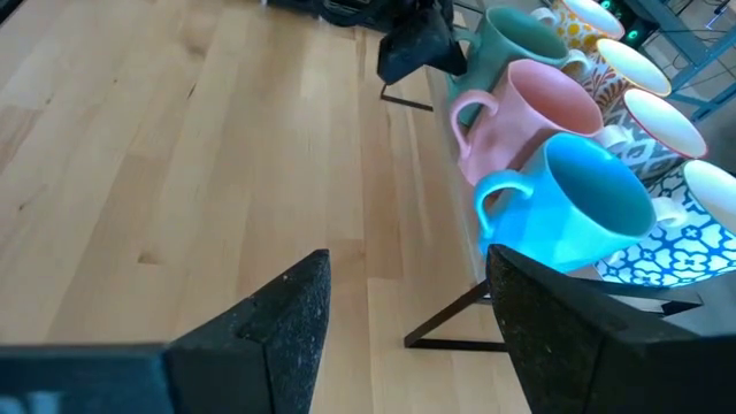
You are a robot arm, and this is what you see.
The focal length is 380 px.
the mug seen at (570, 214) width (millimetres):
82
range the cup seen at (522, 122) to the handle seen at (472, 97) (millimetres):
43
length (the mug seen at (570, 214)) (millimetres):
122
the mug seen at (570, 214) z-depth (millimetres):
231
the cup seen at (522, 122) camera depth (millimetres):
282
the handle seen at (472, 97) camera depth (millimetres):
293
